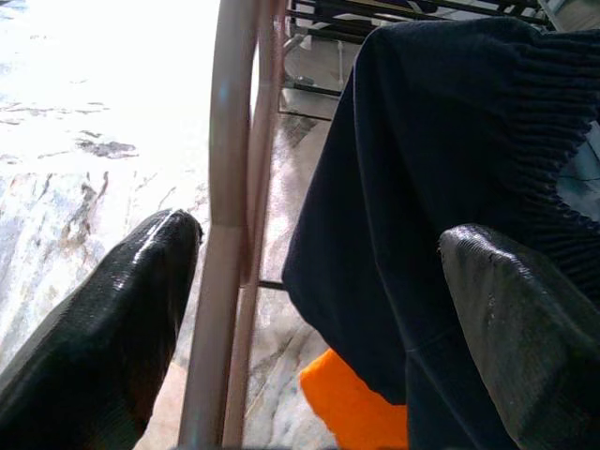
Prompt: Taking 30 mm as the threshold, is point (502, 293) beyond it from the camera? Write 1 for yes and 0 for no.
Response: 1

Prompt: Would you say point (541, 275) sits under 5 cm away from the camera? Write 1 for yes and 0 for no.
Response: 0

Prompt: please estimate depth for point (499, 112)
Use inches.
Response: 5.7 in

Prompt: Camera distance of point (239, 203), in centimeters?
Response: 12.8 cm

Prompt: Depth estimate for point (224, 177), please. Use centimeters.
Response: 12.1 cm

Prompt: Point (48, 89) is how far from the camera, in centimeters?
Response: 117.0 cm

